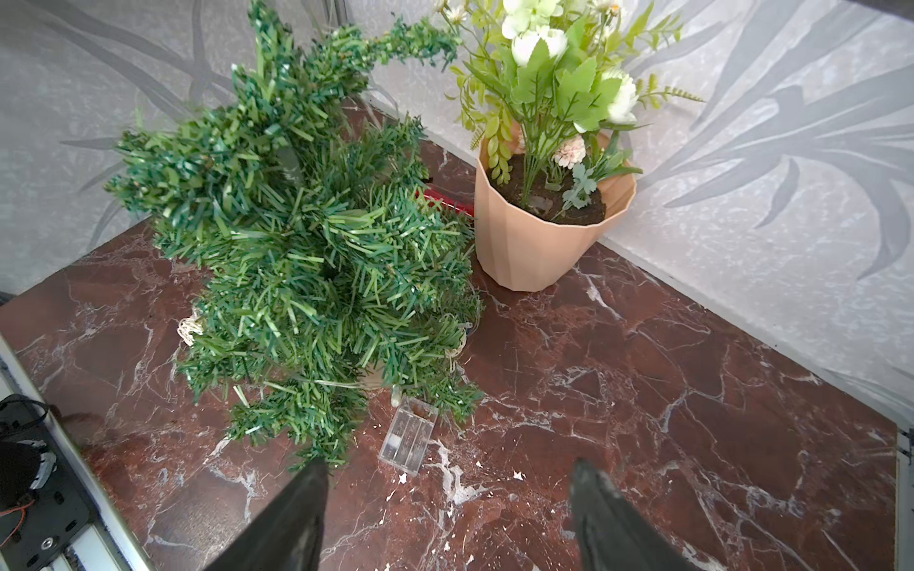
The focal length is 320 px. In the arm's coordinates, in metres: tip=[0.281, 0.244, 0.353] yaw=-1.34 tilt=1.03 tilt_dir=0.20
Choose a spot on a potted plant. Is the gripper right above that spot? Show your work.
Potted plant: pixel (550, 92)
Spot straight below the gripper: (433, 498)
Gap right in the picture ≈ 0.107 m
Gap up in the picture ≈ 0.328 m
Picture right, in the arm's axes = (cos(yaw), sin(yaw)) = (cos(-1.34), sin(-1.34)) = (0.229, -0.973)
Picture up, in the arm's axes = (-sin(yaw), cos(yaw)) = (0.973, 0.229)
Move = gap right × picture right + gap up × picture up = 0.107 × (0.229, -0.973) + 0.328 × (0.973, 0.229) = (0.344, -0.029) m
Target = tip + move = (0.281, 0.244) + (0.344, -0.029) = (0.625, 0.215) m
Distance to move = √(0.344² + (-0.029)²) = 0.345 m
Lined up (within 0.02 m)? 0.345 ≥ 0.02, so no
